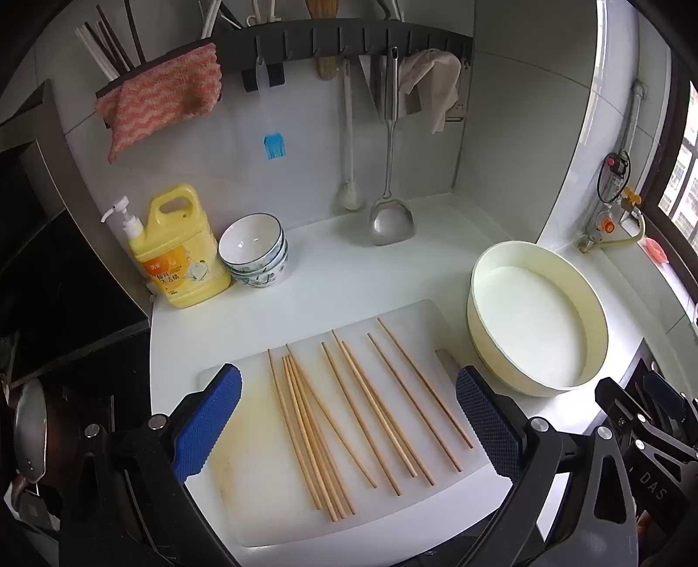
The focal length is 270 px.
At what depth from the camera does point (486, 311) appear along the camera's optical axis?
1.294ft

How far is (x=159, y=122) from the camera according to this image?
20.2 cm

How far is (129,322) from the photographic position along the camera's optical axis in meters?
0.406

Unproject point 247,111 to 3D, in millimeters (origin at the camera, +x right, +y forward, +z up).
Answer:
(-157, 322, 276)

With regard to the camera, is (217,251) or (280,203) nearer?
(217,251)

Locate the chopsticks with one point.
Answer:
[376,409]

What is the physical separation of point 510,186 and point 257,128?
482 mm

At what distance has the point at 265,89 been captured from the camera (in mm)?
269

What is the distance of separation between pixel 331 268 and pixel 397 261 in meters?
0.126

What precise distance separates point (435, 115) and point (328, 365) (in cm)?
43.7

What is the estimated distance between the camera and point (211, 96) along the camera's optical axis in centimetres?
20.8

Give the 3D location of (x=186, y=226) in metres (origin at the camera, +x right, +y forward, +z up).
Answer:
(-0.245, 0.341, 0.098)

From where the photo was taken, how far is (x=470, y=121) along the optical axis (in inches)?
17.93

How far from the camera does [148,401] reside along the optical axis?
0.331m

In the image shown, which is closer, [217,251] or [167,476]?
[167,476]

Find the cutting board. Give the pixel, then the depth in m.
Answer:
[244,436], 0.297 m

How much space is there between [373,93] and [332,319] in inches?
14.97

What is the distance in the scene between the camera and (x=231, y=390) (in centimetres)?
9.8

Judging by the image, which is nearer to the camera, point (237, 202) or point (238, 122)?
point (238, 122)
